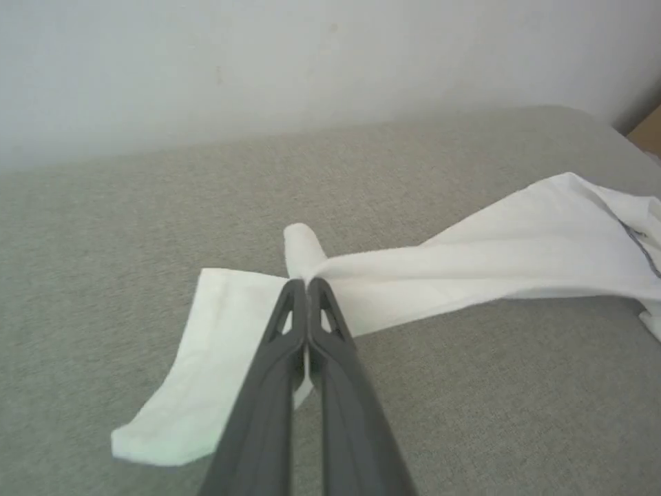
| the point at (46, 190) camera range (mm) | 217 |
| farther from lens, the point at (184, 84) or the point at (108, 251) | point at (184, 84) |
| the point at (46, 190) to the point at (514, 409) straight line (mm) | 322 |
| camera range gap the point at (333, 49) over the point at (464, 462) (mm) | 185 |
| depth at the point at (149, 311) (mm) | 178 |
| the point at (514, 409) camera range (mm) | 191 |
